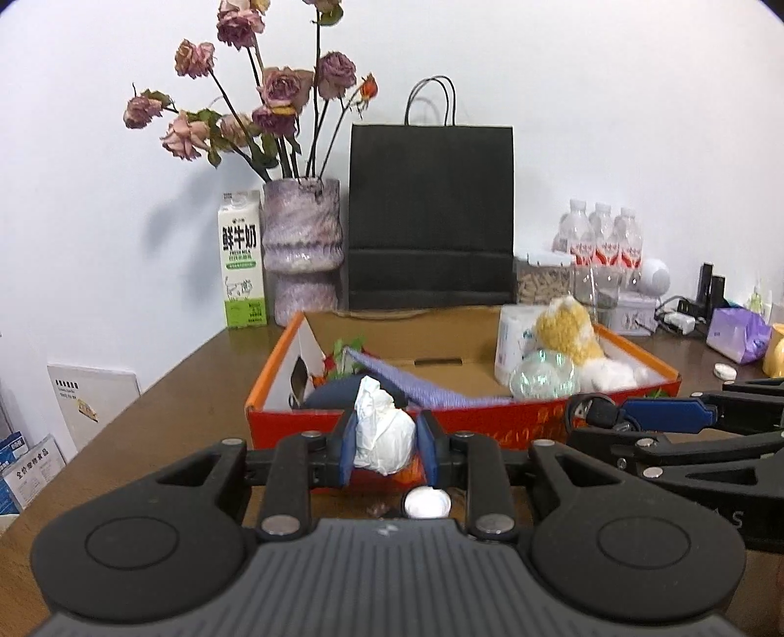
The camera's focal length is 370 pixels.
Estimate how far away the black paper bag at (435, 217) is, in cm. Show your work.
Actual size ≈ 25.3 cm
Edge pixels: (348, 217), (513, 217)
Size in pixels = 513 - 348 = 165 px
Distance from the camera = focal length · actual size / size in pixels = 370 · 25.3 / 165 = 56.7 cm
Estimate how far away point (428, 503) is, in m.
0.209
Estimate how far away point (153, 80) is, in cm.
54.8
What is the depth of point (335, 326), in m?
0.429
